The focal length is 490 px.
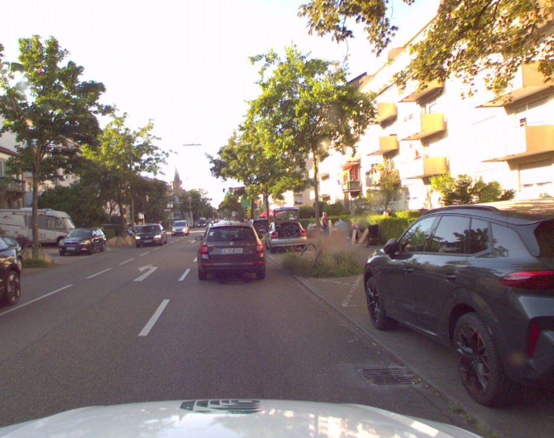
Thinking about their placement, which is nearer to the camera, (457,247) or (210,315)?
(457,247)

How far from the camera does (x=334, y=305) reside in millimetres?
8655

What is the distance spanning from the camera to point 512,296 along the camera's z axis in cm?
366

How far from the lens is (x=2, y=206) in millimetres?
37354

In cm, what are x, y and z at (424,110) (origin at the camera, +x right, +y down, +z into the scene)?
(999, -750, 3579)

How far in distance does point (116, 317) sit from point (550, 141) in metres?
20.5

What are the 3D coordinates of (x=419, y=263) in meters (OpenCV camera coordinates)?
(1.37, 0.44, 5.12)

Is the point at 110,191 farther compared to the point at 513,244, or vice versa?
the point at 110,191

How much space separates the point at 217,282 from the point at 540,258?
8.84 meters

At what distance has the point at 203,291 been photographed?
1071 centimetres

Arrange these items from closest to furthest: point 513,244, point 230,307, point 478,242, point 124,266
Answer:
point 513,244 → point 478,242 → point 230,307 → point 124,266

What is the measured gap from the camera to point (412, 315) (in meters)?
5.48

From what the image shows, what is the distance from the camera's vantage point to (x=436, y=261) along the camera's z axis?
4.86 m

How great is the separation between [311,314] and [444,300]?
364cm

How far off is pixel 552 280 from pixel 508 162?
24.6 meters

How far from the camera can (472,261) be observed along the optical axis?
13.9 ft

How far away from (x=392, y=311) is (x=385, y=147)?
117 feet

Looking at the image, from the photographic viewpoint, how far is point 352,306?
8.54 meters

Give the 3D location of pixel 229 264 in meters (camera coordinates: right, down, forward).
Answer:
(-1.18, 1.05, 11.45)

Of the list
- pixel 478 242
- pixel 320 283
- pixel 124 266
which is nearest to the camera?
pixel 478 242

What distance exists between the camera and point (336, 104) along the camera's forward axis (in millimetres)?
13742

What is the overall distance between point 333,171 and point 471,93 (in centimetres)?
4992

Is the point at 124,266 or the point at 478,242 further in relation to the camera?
the point at 124,266
